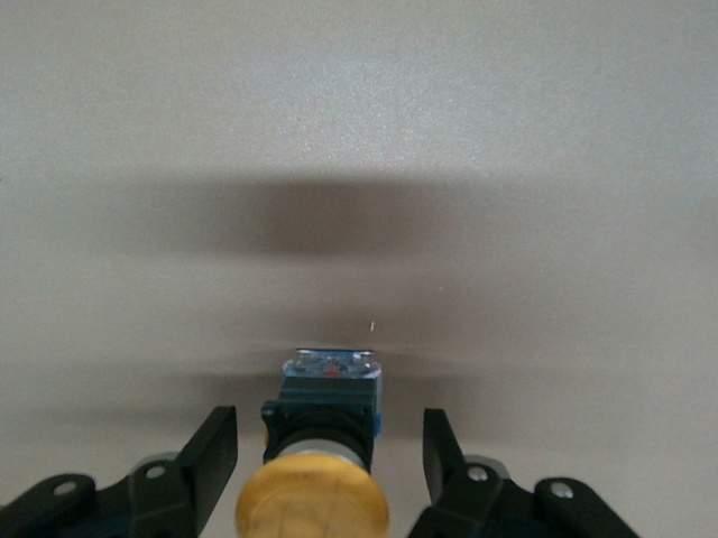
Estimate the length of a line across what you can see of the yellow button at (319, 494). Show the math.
Actual size ≈ 3.6 cm
Edge pixels: (239, 494), (383, 494)
Apparent size = 383 − 239 = 144 px
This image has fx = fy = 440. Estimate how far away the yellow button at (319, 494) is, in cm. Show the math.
Depth = focal length × actual size ÷ apparent size = 440 × 3.6 ÷ 144 = 11.0 cm
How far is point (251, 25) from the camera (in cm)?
15.1
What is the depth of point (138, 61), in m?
0.153
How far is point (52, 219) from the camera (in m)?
0.164
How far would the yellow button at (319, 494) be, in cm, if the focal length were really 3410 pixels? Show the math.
Depth = focal length × actual size ÷ apparent size = 3410 × 3.6 ÷ 144 = 85.2 cm
